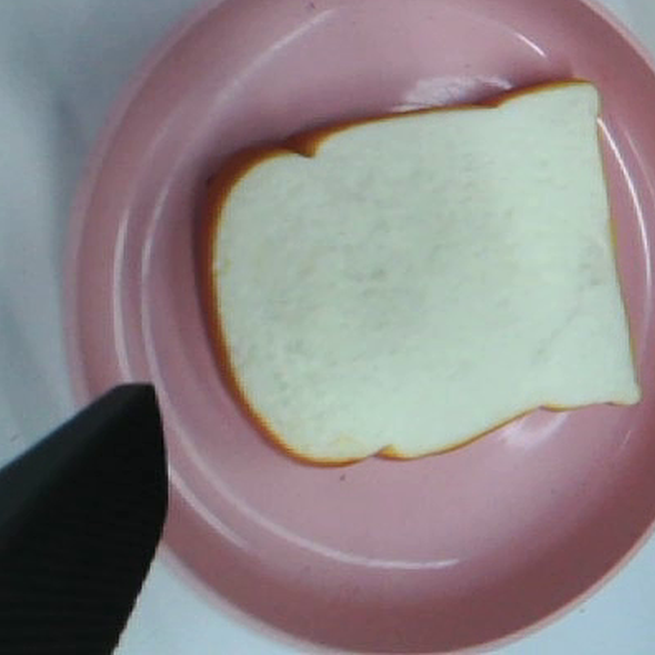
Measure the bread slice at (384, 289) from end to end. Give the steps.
Physical size ≈ 12.8 cm
Edges: (212, 324), (612, 245)
Size in the image = √((612 − 212)² + (324 − 245)²) = 408 px
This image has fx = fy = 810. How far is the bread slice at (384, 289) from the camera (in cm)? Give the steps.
Distance from the camera = focal length × physical size / size in the image = 810 × 12.8 / 408 = 25.4 cm
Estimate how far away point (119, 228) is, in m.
0.216
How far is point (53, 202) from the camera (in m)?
0.222
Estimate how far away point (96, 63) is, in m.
0.226
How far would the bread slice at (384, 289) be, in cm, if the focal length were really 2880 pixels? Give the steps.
Distance from the camera = focal length × physical size / size in the image = 2880 × 12.8 / 408 = 90.4 cm
